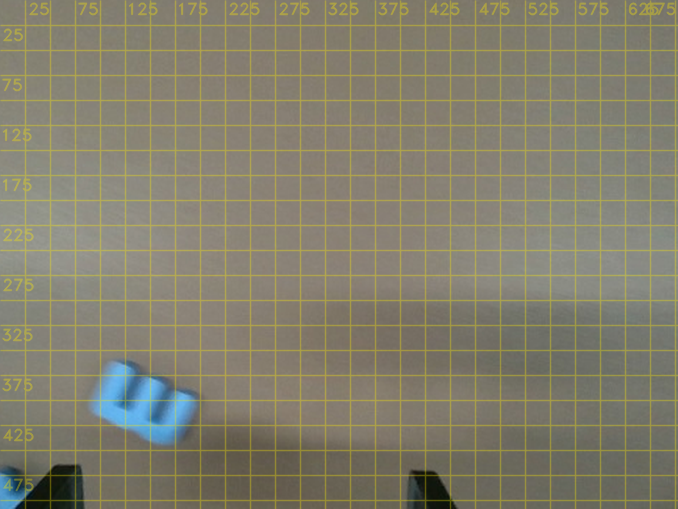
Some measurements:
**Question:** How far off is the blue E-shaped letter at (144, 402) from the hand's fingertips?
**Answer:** 7.8 centimeters.

